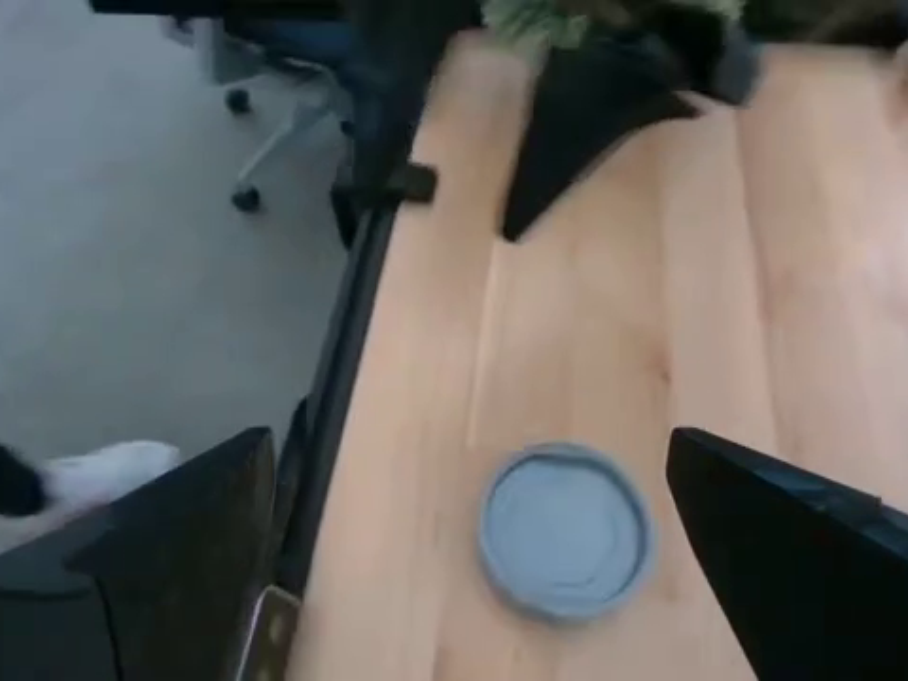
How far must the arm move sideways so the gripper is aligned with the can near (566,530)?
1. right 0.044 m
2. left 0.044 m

1. right 0.044 m

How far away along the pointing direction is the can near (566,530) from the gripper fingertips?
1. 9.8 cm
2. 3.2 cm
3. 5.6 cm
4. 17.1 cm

1. 9.8 cm

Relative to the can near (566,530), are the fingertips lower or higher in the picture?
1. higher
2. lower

1. higher

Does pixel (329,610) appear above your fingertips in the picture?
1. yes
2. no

2. no

